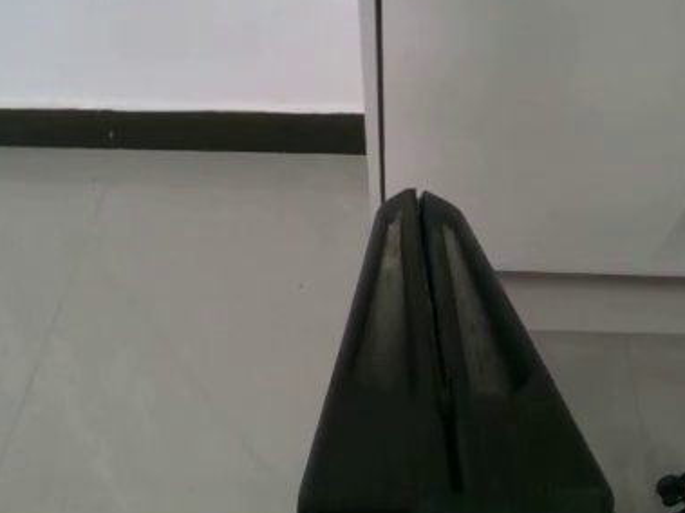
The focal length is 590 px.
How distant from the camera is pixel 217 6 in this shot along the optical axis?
586 mm

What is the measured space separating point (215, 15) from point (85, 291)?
32.7 centimetres

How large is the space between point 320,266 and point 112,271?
0.231m

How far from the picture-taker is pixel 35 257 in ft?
2.244

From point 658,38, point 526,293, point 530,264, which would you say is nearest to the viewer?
point 658,38

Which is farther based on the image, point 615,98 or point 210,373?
point 210,373

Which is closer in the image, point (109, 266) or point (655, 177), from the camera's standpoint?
point (655, 177)

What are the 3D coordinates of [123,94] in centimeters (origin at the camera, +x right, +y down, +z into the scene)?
(-25.4, -18.8, 68.8)

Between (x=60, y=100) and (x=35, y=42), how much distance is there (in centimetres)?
7.8

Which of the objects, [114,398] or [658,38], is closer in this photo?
[658,38]

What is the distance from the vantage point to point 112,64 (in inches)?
25.82

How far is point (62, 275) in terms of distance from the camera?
26.39 inches

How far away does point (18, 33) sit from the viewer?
24.93 inches

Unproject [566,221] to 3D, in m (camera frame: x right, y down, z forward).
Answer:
(0.168, -0.027, 0.434)

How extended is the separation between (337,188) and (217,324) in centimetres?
21.3

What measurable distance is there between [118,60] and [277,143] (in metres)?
0.198

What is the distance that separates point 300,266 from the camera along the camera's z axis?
657mm

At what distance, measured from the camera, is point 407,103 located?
35.0 cm

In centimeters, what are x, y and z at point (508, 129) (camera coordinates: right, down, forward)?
(10.4, -8.0, 36.1)

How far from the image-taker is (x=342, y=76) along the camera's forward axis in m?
0.643

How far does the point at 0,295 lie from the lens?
2.172 ft

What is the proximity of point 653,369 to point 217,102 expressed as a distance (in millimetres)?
550

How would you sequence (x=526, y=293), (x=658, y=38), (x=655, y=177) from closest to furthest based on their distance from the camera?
(x=658, y=38) → (x=655, y=177) → (x=526, y=293)
